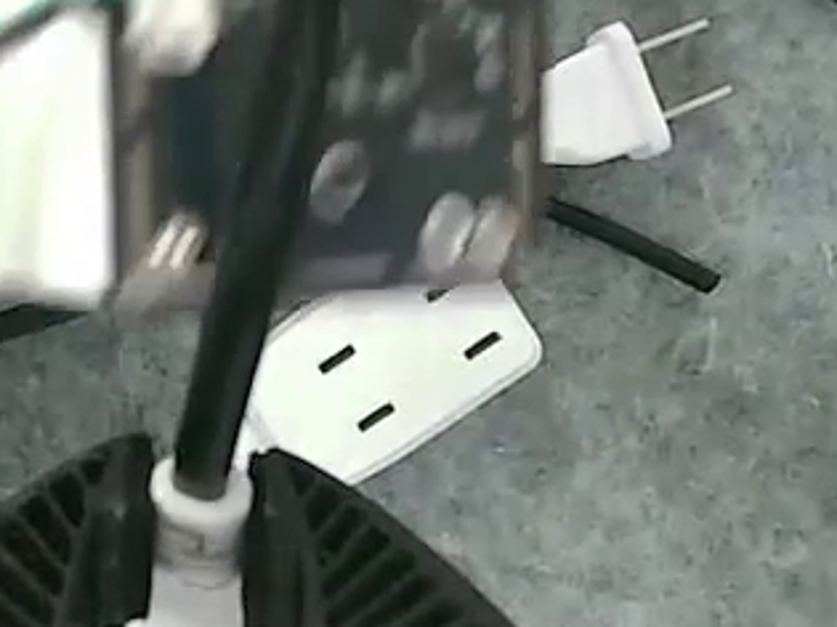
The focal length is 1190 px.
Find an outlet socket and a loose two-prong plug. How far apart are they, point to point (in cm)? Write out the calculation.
Outlet socket: at (413, 362), depth ≈ 20.3 cm
Loose two-prong plug: at (612, 96), depth ≈ 20.5 cm
Gap across the image ≈ 5.7 cm
Depth gap = 20.5 - 20.3 = 0.2 cm
Distance = sqrt(gap across the image^2 + depth gap^2) = sqrt(5.7^2 + 0.2^2) = 5.7 cm
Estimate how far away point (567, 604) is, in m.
0.227
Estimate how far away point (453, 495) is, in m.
0.225
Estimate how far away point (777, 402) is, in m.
0.224
